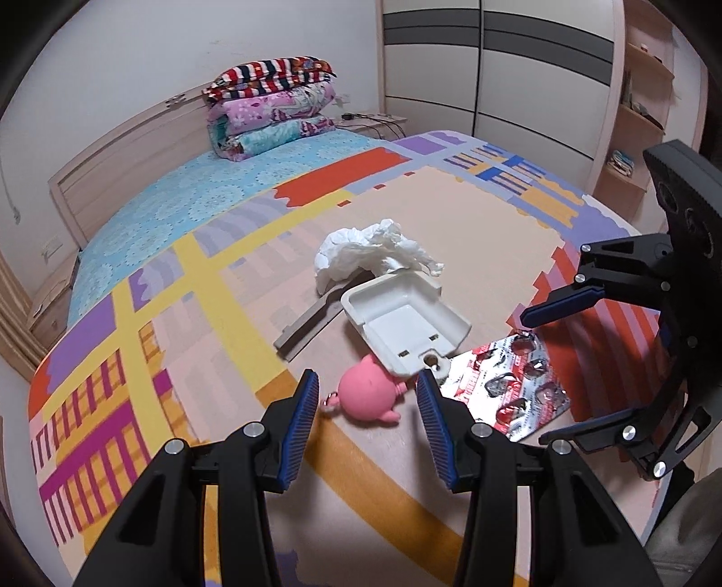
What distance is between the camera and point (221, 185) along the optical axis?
3.057 feet

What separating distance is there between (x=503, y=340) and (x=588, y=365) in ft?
0.262

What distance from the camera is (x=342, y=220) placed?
24.5 cm

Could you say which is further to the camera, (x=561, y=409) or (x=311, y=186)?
(x=311, y=186)

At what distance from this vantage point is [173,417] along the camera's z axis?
13.3 centimetres

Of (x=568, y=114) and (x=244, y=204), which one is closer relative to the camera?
(x=244, y=204)

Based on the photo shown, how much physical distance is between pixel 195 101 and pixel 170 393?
1.737 meters

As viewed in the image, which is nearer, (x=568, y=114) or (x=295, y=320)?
(x=295, y=320)

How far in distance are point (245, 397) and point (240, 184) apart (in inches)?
40.30

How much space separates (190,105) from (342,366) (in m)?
1.770

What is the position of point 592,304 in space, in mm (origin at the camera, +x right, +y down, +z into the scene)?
(141, -3, 132)

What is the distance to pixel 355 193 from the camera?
0.274 metres

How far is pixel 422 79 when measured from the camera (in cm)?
146.0

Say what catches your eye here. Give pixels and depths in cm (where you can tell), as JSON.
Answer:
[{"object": "headboard", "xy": [136, 149]}, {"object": "grey strip", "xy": [307, 325], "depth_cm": 16.7}, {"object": "wardrobe", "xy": [497, 68]}, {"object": "colourful bed cover", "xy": [474, 226], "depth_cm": 24.0}, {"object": "crumpled white tissue", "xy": [370, 249], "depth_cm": 16.6}, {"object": "white plastic tray", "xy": [402, 321], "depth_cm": 16.2}]

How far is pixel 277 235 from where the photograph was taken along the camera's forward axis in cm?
23.4

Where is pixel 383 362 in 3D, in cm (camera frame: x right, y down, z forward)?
(0.7, 2.6, 13.5)

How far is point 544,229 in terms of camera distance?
244mm

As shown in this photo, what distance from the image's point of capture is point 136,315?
18.2 cm
